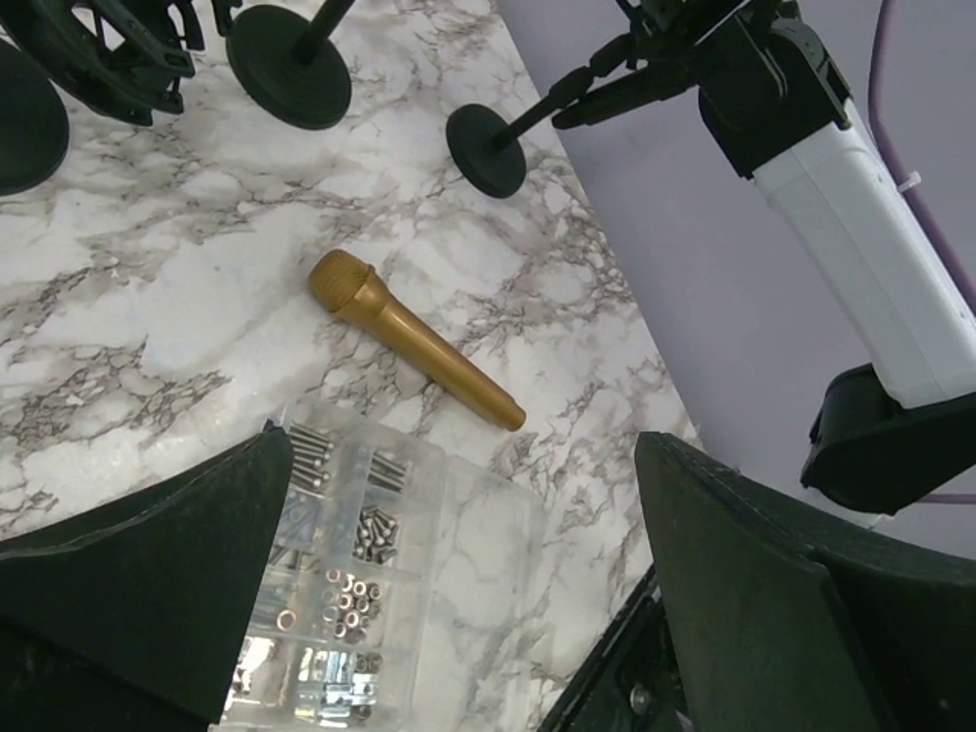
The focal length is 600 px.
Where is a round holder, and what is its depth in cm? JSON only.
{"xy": [493, 168], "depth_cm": 65.9}
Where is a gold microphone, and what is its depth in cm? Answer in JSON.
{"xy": [346, 285], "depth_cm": 44.9}
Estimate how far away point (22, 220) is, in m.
0.353
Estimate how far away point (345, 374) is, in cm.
47.6
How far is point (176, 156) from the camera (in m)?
0.429
